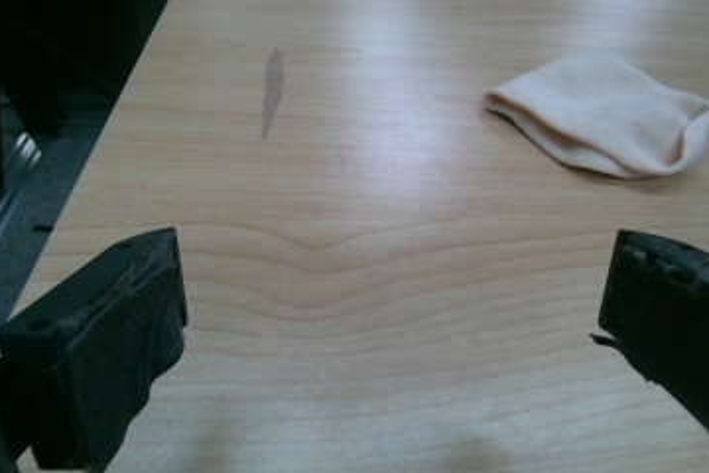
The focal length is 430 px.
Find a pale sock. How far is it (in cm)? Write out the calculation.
Position in the image: (607, 111)
Edges: (521, 75), (694, 161)
Apparent size = √((694 − 521)² + (161 − 75)²) = 193 px
True size ≈ 9.0 cm
Depth = focal length × true size / apparent size = 430 × 9.0 / 193 = 20.1 cm
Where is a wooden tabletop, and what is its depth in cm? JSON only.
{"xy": [365, 276], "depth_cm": 14.7}
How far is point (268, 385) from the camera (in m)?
0.119
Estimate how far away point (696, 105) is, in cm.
21.3
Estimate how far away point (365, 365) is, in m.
0.125
